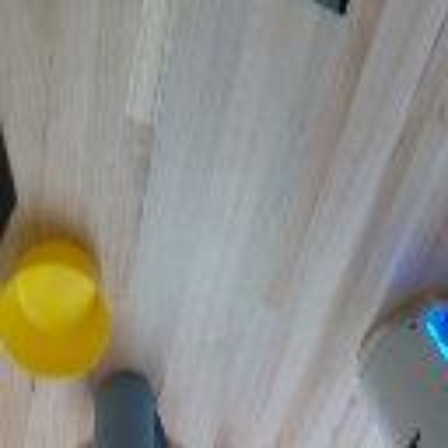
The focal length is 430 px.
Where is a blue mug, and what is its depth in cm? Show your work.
Position in the image: (127, 418)
Endpoints: (96, 409), (155, 409)
Size in pixels = 155 − 96 = 59 px
Real size ≈ 7.1 cm
Distance from the camera = focal length × real size ÷ size in pixels = 430 × 7.1 ÷ 59 = 51.7 cm
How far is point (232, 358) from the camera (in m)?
0.603
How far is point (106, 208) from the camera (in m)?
0.452
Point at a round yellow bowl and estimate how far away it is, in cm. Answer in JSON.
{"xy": [54, 309], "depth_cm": 47.8}
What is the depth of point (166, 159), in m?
0.442
